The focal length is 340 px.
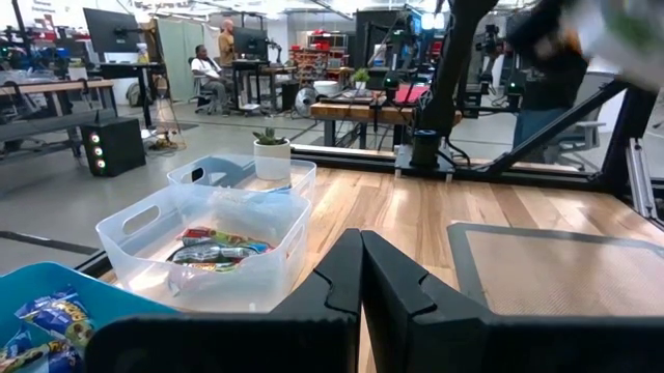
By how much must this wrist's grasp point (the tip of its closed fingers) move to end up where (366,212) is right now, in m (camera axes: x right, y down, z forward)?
(0.045, 0.021, 0.461)

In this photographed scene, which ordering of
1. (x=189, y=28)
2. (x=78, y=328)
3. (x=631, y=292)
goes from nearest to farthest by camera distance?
(x=78, y=328) → (x=631, y=292) → (x=189, y=28)

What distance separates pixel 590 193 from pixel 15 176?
4.010 metres

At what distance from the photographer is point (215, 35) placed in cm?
471.7

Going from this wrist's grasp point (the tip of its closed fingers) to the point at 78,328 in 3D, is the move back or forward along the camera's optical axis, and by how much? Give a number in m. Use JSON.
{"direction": "forward", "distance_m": 0.148}

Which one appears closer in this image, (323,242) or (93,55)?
(323,242)

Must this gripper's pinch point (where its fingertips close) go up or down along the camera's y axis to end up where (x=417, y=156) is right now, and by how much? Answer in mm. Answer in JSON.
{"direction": "up", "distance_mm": 91}

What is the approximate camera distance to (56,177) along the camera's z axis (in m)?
2.906

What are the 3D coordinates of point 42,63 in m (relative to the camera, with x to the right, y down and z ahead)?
(-2.290, -0.985, 2.602)

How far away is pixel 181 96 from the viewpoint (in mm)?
4691

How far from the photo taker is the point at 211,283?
32.2 cm

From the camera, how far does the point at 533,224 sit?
0.540 meters

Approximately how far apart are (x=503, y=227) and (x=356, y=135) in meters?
1.878

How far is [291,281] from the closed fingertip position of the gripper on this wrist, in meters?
0.281

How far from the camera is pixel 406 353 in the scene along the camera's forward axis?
0.202ft

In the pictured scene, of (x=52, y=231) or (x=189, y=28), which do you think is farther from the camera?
(x=189, y=28)

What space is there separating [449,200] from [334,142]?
1358 millimetres

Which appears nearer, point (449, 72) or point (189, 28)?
point (449, 72)

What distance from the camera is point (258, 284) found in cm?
32.3

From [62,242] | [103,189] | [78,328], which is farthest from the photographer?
[103,189]

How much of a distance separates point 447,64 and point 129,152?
322.8cm

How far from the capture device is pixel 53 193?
2.594 metres

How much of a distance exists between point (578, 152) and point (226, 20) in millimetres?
4479

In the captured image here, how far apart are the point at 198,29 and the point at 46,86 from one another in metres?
2.706

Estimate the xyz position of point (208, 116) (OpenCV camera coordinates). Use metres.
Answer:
(-1.944, -1.120, 5.150)

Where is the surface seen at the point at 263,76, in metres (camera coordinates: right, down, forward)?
(-1.047, -1.660, 4.911)

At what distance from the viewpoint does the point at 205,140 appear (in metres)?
3.789
